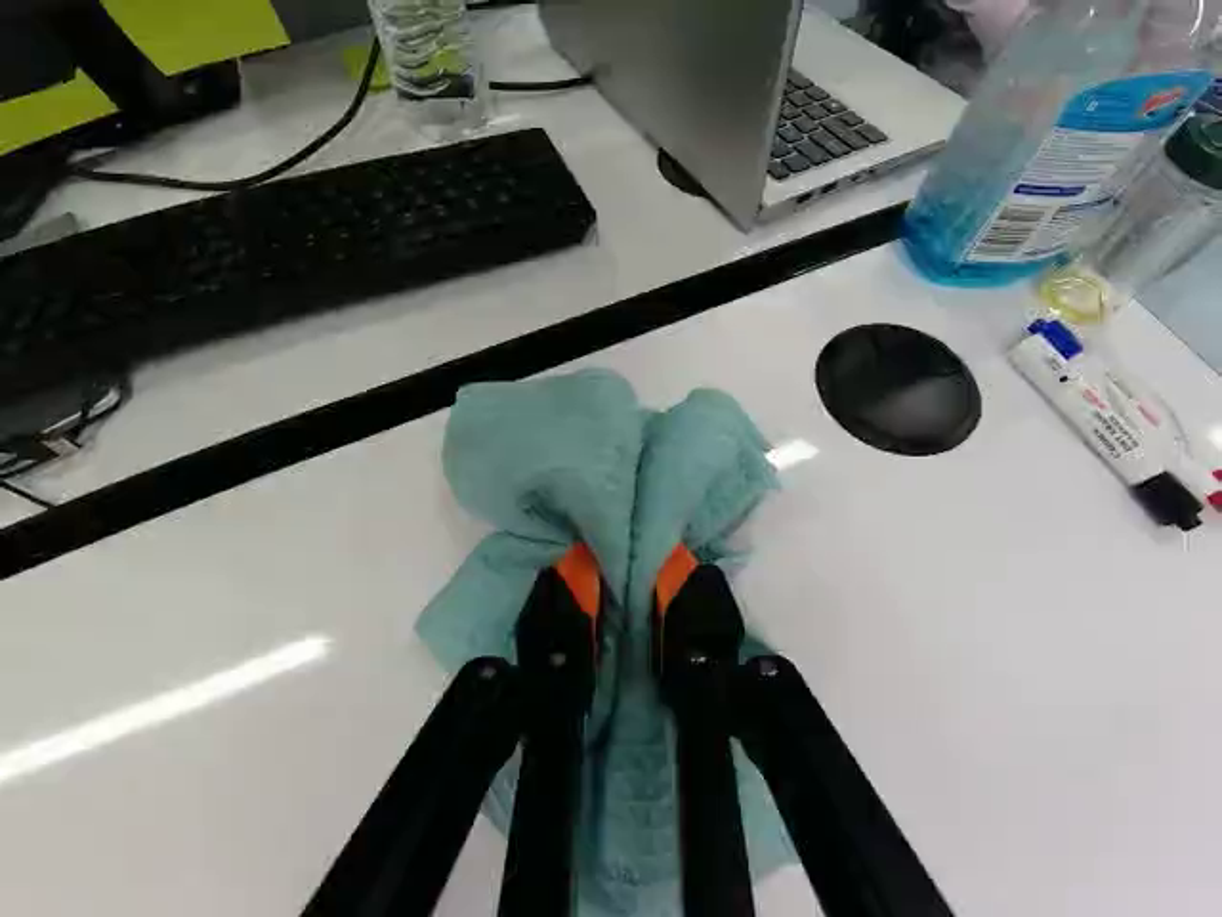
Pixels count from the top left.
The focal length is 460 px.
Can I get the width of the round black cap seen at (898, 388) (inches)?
4 in
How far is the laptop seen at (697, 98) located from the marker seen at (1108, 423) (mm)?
293 mm
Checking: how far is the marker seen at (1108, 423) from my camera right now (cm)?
23 cm
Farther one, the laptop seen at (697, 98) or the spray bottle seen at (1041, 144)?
the laptop
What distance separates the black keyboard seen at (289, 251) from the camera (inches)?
10 in
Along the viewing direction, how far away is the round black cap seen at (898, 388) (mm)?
255 mm
